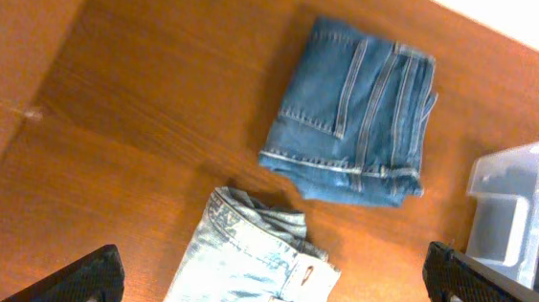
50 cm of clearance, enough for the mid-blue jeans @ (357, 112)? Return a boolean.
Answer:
true
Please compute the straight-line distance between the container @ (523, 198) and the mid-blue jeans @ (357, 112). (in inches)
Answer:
roughly 9.2 in
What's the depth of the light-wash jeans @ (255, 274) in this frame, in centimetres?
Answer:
roughly 39.0 cm
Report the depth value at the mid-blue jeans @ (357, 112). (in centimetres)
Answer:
roughly 42.9 cm
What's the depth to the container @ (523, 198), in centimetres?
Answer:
roughly 38.9 cm
